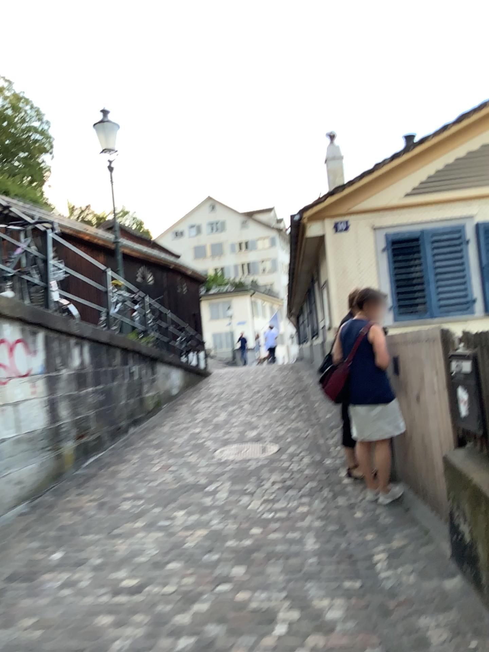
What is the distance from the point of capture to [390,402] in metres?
4.05

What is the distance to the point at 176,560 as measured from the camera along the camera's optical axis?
3240 mm

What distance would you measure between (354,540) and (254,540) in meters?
0.63

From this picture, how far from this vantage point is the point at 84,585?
9.78ft

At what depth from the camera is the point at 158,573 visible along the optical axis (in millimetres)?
3082

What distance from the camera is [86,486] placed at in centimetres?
493

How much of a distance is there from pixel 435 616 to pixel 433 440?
37.9 inches

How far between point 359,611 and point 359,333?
2.00 meters

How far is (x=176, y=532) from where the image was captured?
3678 mm

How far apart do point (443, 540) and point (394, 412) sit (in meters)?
1.12

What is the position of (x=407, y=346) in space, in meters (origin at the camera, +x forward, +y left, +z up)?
(3.75, -1.14, -0.19)

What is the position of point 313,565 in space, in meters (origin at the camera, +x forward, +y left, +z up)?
(3.07, -0.40, -1.40)

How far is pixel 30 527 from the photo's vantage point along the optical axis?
12.9 feet

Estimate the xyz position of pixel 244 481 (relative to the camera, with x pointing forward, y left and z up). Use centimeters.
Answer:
(470, -1, -141)

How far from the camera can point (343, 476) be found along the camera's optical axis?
4.61 m

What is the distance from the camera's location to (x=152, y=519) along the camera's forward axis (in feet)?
13.0
